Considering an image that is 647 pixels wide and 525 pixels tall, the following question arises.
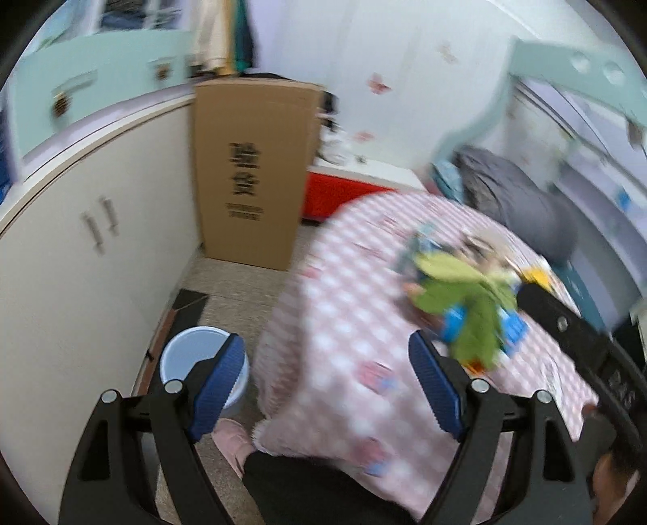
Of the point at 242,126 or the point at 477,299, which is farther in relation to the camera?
the point at 242,126

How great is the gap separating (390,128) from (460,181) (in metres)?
0.540

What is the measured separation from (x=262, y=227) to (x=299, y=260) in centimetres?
29.9

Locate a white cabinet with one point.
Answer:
(81,258)

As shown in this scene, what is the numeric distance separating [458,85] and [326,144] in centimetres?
94.8

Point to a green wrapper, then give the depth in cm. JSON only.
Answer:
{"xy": [467, 303], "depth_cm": 20.8}

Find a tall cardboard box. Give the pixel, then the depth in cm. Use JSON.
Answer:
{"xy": [246, 170], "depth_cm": 84.4}

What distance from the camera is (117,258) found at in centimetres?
51.0

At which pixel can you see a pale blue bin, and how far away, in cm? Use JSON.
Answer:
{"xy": [190, 355], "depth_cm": 66.9}

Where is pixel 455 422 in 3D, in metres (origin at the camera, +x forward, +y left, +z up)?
(0.058, -0.040, -0.047)

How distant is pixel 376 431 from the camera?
0.152 m

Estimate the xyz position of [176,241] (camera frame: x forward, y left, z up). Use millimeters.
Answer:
(875, 599, 114)

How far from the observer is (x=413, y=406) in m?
0.170

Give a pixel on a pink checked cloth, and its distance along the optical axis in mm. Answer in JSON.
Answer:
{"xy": [335, 323], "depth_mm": 216}

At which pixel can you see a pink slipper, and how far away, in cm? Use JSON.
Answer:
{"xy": [234, 439], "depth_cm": 48.5}

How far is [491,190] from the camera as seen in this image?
0.987 meters

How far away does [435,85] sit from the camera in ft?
3.540

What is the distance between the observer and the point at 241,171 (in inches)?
33.25

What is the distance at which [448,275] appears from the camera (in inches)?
8.63

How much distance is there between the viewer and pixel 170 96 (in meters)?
0.630

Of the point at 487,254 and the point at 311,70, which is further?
the point at 311,70

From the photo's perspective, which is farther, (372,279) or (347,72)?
(347,72)

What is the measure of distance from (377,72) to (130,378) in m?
1.841
